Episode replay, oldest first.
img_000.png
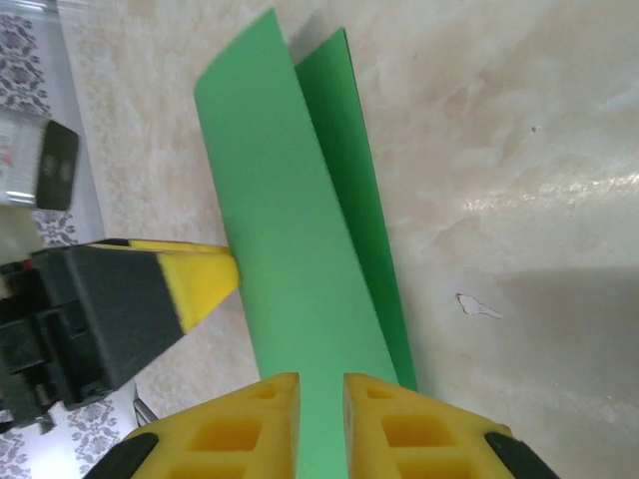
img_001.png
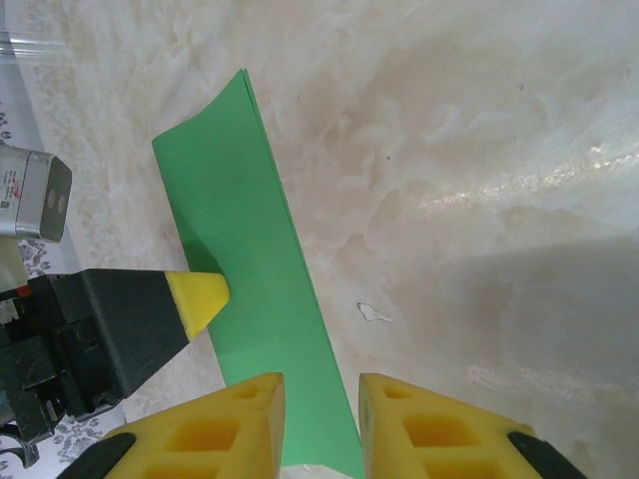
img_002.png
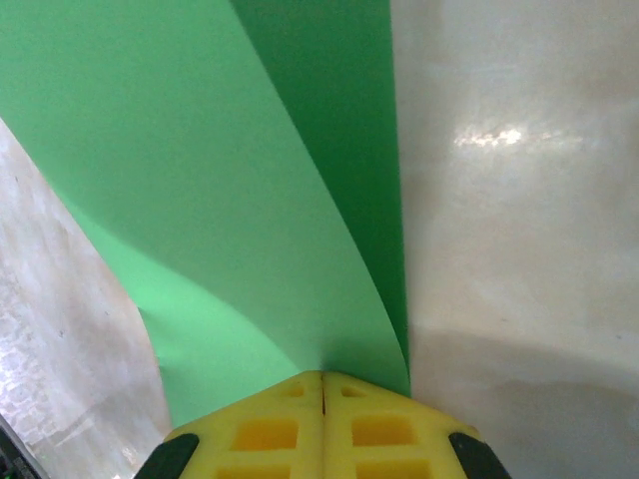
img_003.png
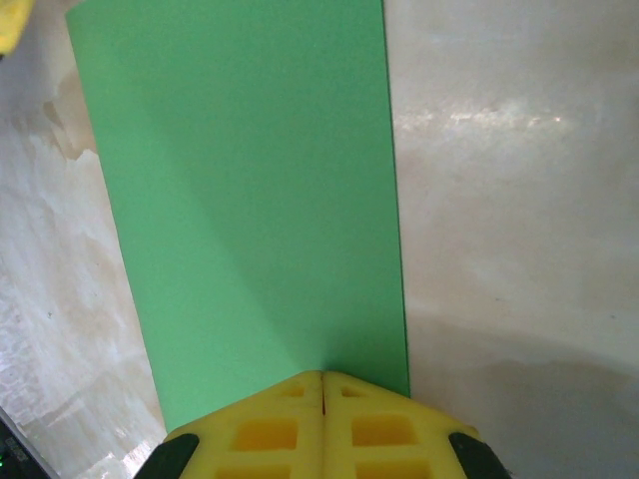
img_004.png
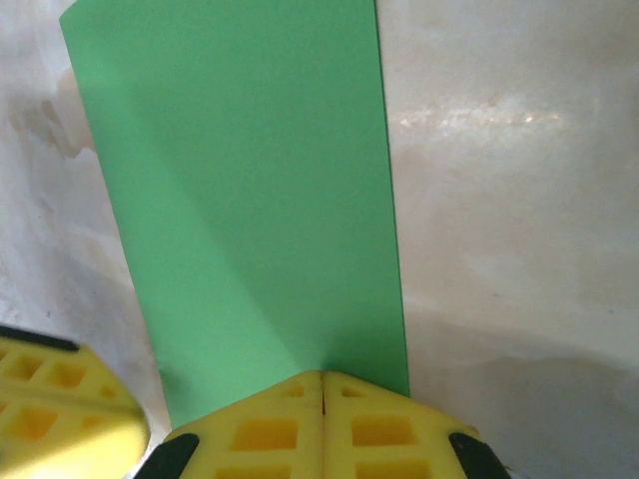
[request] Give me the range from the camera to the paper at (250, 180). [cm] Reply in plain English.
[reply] Along the camera's viewing axis, the paper at (250, 180) is 8.9 centimeters out.
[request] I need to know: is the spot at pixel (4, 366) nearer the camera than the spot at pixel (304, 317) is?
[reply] nope
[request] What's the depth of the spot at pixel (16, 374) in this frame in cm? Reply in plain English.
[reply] Looking through the camera, the spot at pixel (16, 374) is about 12.0 centimeters away.
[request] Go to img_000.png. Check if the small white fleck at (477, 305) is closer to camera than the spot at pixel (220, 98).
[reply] yep
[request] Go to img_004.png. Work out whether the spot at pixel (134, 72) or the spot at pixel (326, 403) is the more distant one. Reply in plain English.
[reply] Of the pair the spot at pixel (134, 72) and the spot at pixel (326, 403), the one farther out is the spot at pixel (134, 72).
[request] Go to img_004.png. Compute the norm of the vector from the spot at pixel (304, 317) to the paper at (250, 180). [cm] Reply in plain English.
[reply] The paper at (250, 180) lies at a distance from the spot at pixel (304, 317) of about 3.4 centimeters.
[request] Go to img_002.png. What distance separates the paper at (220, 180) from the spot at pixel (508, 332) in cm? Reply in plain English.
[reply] From the paper at (220, 180) to the spot at pixel (508, 332) it is 6.4 centimeters.
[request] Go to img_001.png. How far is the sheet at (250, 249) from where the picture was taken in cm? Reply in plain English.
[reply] From the lens, the sheet at (250, 249) is about 20.8 centimeters away.
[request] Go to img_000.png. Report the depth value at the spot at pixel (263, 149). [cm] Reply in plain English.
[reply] The depth at the spot at pixel (263, 149) is 17.5 centimeters.
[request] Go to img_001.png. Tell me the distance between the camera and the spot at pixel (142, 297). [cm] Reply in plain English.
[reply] Along the camera's viewing axis, the spot at pixel (142, 297) is 17.7 centimeters out.
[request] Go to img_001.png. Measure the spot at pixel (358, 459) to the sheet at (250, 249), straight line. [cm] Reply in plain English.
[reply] The 3D distance between the spot at pixel (358, 459) and the sheet at (250, 249) comes to 11.4 centimeters.
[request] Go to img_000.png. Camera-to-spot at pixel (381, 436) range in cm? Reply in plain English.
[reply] The camera sees the spot at pixel (381, 436) at a depth of 6.3 centimeters.
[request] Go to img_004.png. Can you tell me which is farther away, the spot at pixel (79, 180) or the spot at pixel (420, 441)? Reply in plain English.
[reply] Seen from the camera, of the spot at pixel (79, 180) and the spot at pixel (420, 441) the further one is the spot at pixel (79, 180).
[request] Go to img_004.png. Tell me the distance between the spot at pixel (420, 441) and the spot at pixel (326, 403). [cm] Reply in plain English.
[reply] The distance separating the spot at pixel (420, 441) and the spot at pixel (326, 403) is roughly 1.9 centimeters.
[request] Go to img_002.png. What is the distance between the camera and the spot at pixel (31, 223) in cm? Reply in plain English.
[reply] The depth at the spot at pixel (31, 223) is 19.3 centimeters.
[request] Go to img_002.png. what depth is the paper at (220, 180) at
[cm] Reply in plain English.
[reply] The estimated depth of the paper at (220, 180) from the camera is 8.7 centimeters.
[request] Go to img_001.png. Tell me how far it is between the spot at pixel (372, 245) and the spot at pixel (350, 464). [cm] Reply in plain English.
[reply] Between the spot at pixel (372, 245) and the spot at pixel (350, 464), the distance is 11.3 centimeters.
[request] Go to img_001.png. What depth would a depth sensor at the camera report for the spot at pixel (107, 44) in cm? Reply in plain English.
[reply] The distance from the camera to the spot at pixel (107, 44) is 30.1 centimeters.
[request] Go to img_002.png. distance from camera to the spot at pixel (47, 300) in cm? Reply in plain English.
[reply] The spot at pixel (47, 300) sits 21.1 centimeters from the camera.
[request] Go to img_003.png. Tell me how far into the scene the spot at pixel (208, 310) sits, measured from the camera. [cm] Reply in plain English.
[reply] The spot at pixel (208, 310) sits 11.4 centimeters from the camera.
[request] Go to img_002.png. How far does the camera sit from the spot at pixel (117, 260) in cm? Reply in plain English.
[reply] The depth of the spot at pixel (117, 260) is 13.0 centimeters.
